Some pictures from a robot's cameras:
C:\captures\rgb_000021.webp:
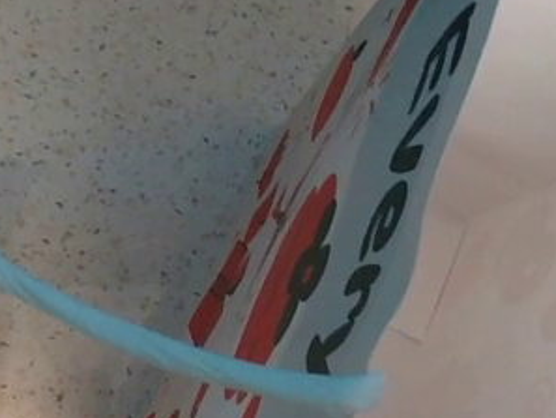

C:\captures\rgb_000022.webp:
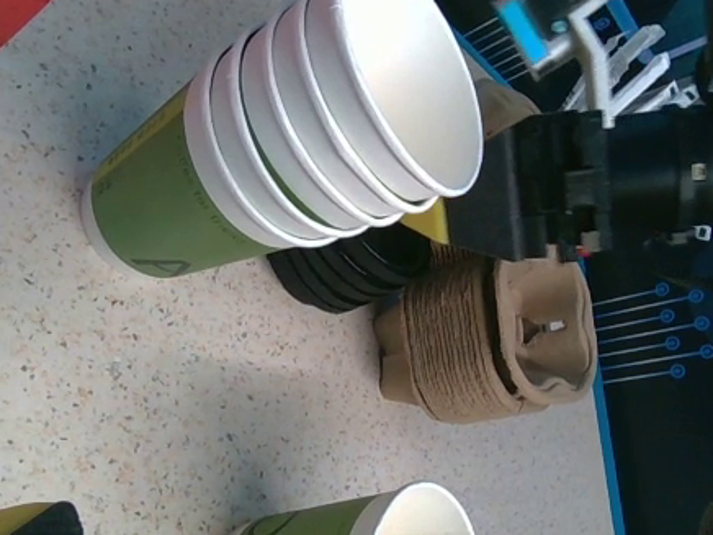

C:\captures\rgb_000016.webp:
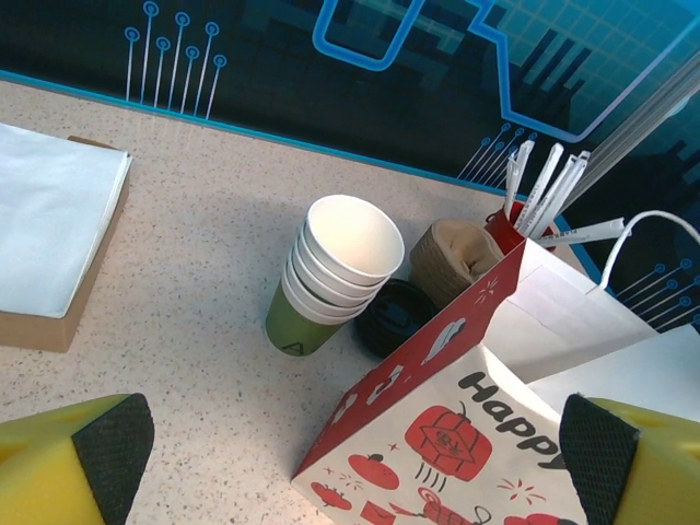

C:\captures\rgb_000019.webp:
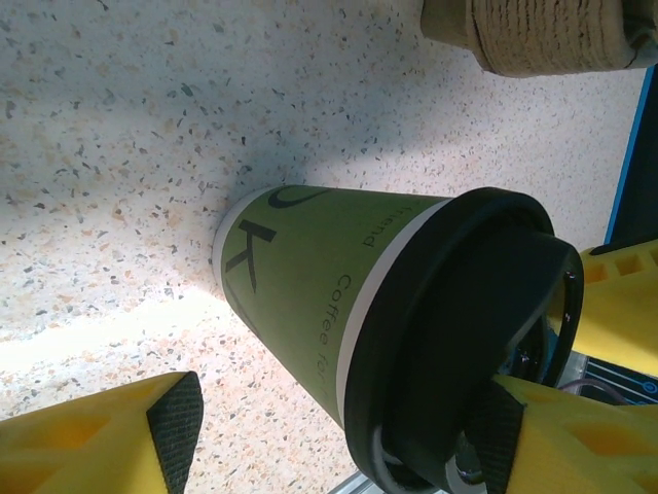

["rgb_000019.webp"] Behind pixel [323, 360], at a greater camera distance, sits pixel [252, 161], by 0.071 m.
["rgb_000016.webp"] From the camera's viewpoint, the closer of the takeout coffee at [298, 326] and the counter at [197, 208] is the takeout coffee.
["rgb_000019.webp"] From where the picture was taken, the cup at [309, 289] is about 0.109 m away.
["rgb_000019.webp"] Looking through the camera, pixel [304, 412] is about 0.236 m away.
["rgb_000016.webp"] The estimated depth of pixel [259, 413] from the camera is 0.400 m.
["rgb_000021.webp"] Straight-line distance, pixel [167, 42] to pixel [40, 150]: 0.086 m.
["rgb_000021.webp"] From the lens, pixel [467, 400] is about 0.311 m away.
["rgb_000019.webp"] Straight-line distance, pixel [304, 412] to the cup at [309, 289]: 0.153 m.
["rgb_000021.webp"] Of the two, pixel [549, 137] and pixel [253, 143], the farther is pixel [253, 143].
